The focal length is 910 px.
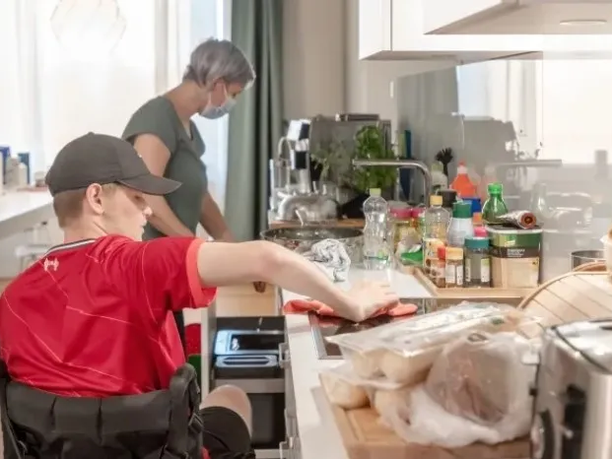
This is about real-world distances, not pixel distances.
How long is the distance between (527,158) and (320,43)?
419cm

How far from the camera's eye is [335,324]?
71.0 inches

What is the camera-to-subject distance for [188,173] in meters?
3.03

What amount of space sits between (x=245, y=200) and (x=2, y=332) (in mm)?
4517

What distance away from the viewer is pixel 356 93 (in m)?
5.55

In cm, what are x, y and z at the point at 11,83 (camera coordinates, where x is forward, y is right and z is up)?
(620, -202, 101)

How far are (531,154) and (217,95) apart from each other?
1.29 m

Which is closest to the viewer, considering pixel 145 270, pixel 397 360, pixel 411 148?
pixel 397 360

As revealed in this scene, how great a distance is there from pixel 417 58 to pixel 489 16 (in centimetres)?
177

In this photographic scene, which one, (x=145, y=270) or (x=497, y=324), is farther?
(x=145, y=270)

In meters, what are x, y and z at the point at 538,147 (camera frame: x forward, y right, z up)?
(2.14, 0.55, 0.19)

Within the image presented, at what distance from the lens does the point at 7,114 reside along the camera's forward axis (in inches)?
246

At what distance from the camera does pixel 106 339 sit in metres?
1.62

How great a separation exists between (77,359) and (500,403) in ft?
2.76

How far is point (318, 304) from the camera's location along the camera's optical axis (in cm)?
191

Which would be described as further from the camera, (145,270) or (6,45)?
(6,45)

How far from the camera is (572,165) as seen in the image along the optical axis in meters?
1.91

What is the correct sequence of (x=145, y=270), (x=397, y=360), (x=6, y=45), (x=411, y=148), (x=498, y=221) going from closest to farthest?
1. (x=397, y=360)
2. (x=145, y=270)
3. (x=498, y=221)
4. (x=411, y=148)
5. (x=6, y=45)

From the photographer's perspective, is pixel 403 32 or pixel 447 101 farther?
pixel 447 101

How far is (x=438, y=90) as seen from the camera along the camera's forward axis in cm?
331

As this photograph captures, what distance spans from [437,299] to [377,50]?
2.74 feet

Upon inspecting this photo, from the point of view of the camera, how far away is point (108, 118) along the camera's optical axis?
6254 mm

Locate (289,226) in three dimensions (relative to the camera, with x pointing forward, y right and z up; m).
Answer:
(3.27, -0.06, 0.01)
